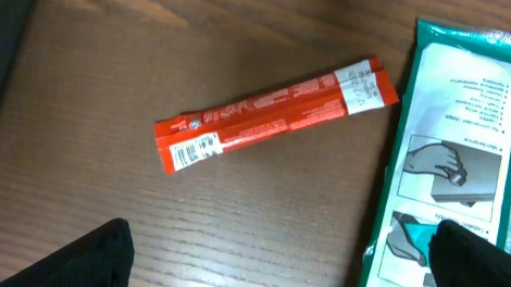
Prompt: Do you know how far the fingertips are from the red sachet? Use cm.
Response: The gap from the gripper tips to the red sachet is around 13.8cm.

